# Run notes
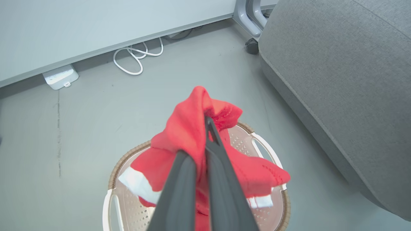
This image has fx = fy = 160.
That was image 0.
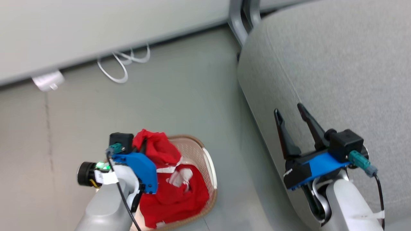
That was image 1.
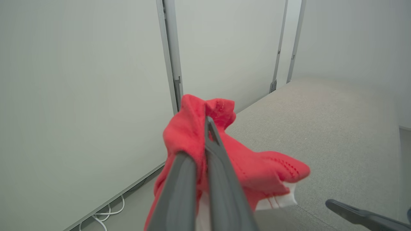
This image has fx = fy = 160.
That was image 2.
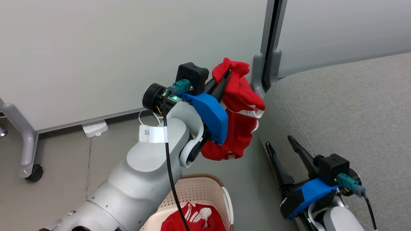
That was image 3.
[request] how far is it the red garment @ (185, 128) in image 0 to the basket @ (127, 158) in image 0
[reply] Around 25.7cm, point to point.
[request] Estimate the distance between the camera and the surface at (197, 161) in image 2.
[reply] It's roughly 7.0cm from the lens.
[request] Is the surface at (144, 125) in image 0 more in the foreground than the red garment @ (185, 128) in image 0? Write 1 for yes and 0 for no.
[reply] 0
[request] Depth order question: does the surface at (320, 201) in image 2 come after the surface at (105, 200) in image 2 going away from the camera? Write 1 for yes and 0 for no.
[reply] 0
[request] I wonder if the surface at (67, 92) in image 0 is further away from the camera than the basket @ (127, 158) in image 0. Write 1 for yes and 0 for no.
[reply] 1
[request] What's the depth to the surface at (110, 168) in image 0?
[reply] Close to 42.0cm.
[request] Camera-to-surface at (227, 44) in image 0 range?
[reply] It's about 68.3cm away.
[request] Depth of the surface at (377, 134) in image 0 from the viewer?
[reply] Somewhere near 27.1cm.
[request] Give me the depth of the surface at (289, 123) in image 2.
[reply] Maybe 57.8cm.
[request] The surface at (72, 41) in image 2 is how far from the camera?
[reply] I'd estimate 42.9cm.
